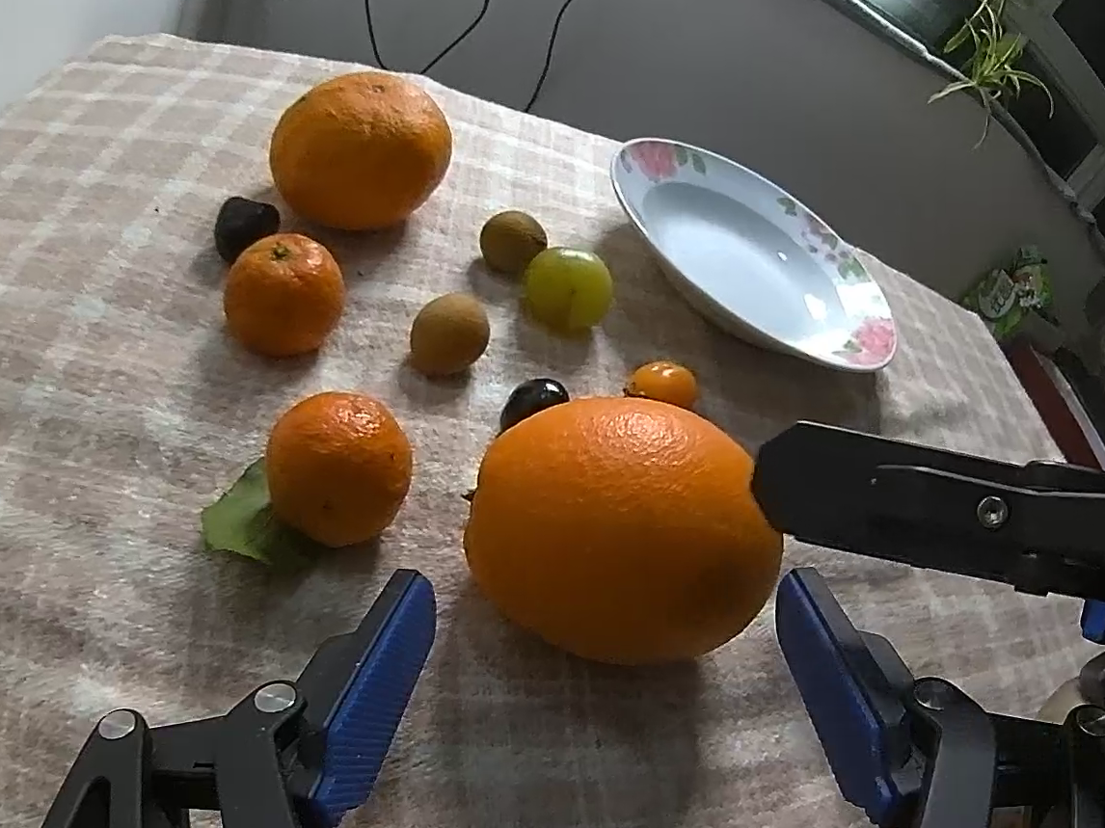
### whats closer to the camera the white floral plate at 852,341 or the small orange tomato at 664,383
Tell me briefly.
Closer: the small orange tomato

### Tell me the width of the large orange at 623,528 in the real world. Answer in meters. Tell me briefly.
roughly 0.070 m

### Tell me the distance between the camera and the green grape at 567,288. Answer in meters. Tell me briefly.
About 0.216 m.

